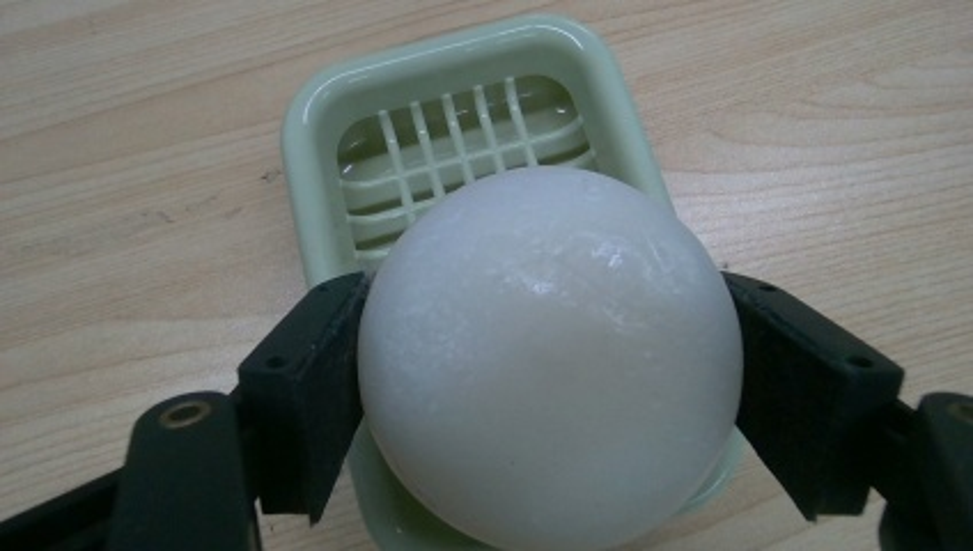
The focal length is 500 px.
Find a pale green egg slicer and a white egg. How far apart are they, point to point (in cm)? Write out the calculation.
Pale green egg slicer: pixel (494, 97), depth ≈ 13.5 cm
White egg: pixel (551, 354), depth ≈ 7.2 cm
Offset in the image plane ≈ 6.0 cm
Depth offset = 13.5 − 7.2 = 6.3 cm
Straight-line distance = √(offset in the image plane² + depth offset²) = √(6.0² + 6.3²) = 8.7 cm
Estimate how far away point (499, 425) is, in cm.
7.3
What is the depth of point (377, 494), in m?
0.105
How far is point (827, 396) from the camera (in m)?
0.068
